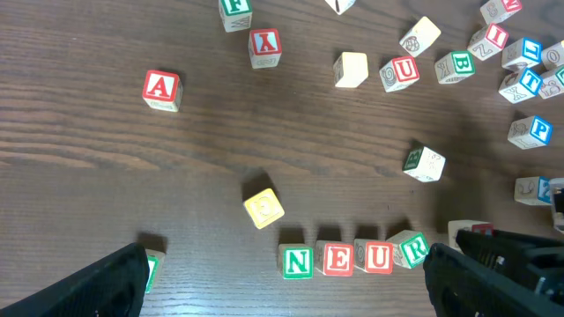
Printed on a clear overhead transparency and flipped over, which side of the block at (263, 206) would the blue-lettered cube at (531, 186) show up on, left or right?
left

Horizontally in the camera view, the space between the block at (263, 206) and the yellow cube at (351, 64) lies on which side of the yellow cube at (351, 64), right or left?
left

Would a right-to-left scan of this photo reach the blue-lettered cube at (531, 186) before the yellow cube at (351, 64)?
yes

